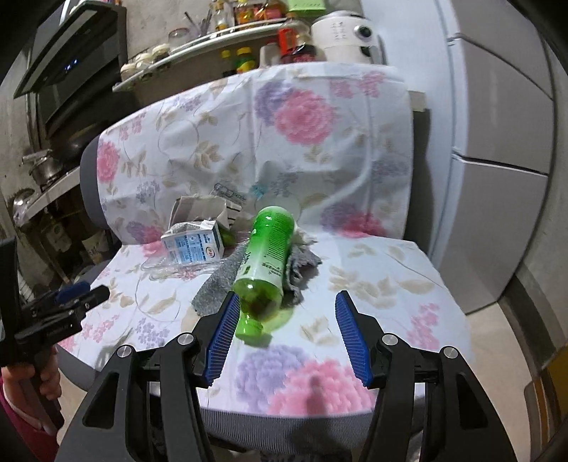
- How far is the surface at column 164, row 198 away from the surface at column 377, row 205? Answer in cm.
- 44.5 cm
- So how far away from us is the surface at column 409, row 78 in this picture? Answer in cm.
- 40.9 cm
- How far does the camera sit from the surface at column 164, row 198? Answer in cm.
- 41.2 cm
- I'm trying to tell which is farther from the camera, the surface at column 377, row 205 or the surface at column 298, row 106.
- the surface at column 377, row 205
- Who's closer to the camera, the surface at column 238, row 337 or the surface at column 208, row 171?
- the surface at column 238, row 337
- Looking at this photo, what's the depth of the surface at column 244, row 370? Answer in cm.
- 21.6 cm
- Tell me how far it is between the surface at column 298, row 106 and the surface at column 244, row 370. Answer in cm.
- 42.5 cm
